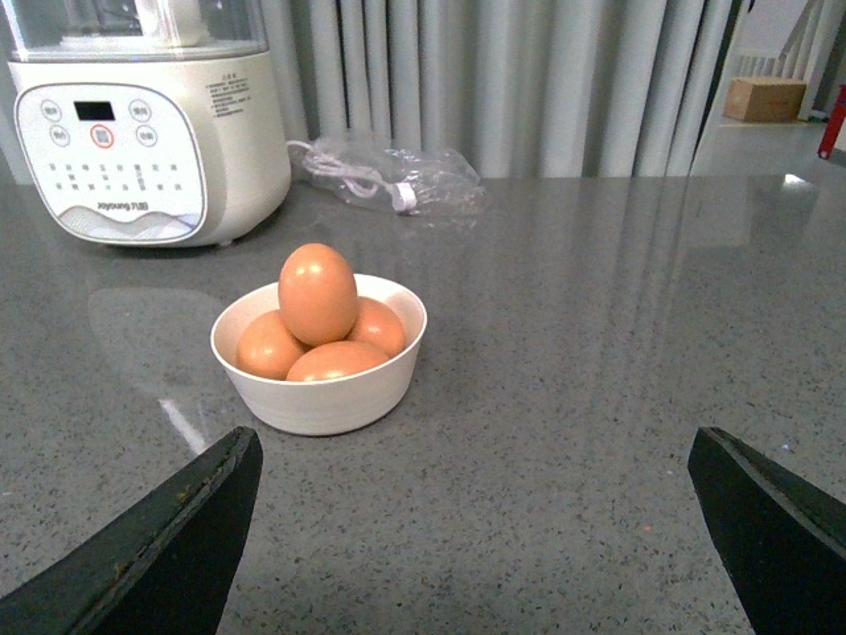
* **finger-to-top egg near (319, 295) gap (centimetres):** 18.2
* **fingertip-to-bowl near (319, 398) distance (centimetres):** 15.9
